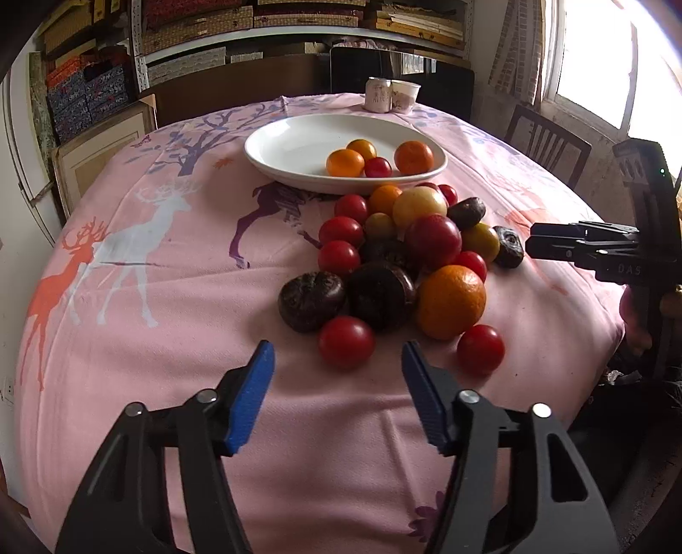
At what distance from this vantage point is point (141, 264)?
0.190 meters

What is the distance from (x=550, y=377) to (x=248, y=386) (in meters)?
0.179

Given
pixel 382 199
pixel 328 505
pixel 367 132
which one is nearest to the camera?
pixel 328 505

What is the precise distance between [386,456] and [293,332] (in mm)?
91

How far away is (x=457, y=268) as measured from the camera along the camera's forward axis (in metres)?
0.141

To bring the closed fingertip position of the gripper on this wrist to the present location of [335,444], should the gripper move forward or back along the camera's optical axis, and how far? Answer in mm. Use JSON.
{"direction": "back", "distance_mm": 22}

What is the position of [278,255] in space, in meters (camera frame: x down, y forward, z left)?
(-0.020, 0.203, 0.046)

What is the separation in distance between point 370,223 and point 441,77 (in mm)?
1571

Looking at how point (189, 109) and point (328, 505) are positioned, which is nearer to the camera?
point (328, 505)

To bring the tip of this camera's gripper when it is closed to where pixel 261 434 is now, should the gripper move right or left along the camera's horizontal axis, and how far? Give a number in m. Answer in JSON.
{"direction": "left", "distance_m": 0.038}

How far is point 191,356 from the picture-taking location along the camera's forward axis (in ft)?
0.457

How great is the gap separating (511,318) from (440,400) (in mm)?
132

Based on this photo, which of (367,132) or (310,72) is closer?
(367,132)

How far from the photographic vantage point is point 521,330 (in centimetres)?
15.2

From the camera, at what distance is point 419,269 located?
0.572 ft

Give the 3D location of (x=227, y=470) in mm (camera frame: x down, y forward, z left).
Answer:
(93, 96, 54)

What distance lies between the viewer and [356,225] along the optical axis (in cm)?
19.5

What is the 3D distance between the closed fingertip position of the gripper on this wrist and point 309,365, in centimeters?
2.3

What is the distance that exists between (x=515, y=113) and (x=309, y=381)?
1157mm

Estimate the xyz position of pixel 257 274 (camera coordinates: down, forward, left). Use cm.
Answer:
(-0.5, 18.9, 5.9)

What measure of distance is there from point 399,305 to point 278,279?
0.301ft

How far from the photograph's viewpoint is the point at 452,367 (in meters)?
0.138

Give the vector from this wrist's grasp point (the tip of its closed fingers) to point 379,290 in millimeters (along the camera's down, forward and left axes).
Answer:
(-29, 10, -23)

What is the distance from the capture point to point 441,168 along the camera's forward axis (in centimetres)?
24.9

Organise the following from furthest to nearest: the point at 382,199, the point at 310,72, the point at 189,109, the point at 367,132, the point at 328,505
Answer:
the point at 310,72
the point at 189,109
the point at 367,132
the point at 382,199
the point at 328,505

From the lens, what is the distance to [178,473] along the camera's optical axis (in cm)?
8.9

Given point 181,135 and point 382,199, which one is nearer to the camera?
point 382,199
